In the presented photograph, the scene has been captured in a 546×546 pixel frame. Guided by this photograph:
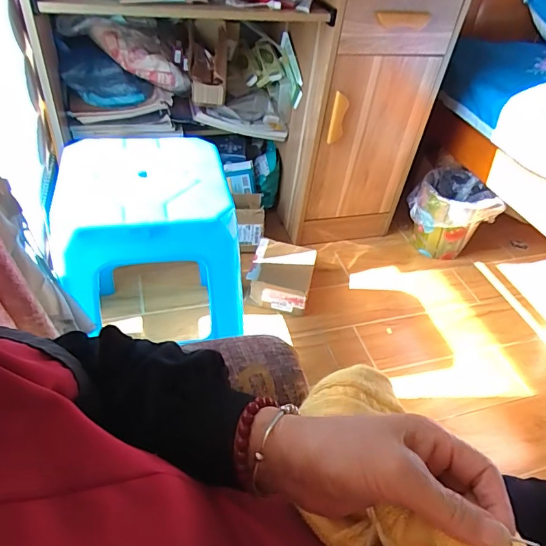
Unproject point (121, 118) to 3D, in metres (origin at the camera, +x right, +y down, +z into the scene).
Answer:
(-0.377, -0.383, 1.074)

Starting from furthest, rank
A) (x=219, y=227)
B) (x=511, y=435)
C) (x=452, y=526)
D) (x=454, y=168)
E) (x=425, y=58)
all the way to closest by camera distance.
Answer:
(x=454, y=168) > (x=425, y=58) > (x=511, y=435) > (x=219, y=227) > (x=452, y=526)

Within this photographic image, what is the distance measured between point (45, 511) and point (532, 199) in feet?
4.535

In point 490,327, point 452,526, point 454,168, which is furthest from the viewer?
point 454,168

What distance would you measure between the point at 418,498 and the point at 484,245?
1.457m

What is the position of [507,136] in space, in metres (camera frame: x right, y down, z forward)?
(0.627, -0.365, 1.154)

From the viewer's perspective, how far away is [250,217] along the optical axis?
1.255 meters

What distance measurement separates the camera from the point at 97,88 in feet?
3.373

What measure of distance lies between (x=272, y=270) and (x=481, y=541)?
983 millimetres

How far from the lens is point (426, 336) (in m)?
1.174

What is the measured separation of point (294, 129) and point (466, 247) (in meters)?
0.715

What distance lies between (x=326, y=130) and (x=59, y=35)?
67.1cm

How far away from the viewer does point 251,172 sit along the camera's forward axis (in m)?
1.406

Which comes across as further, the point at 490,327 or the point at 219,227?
the point at 490,327

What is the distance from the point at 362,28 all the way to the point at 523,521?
1002 millimetres

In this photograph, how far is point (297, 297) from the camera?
3.718 ft

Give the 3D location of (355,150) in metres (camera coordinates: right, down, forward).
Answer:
(0.233, -0.348, 1.228)

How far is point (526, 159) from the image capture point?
1.137m

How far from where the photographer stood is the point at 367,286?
4.260ft

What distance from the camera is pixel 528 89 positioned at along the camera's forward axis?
1.162m

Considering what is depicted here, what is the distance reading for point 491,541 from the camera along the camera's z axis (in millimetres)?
226

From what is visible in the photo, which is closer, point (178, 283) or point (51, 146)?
point (51, 146)
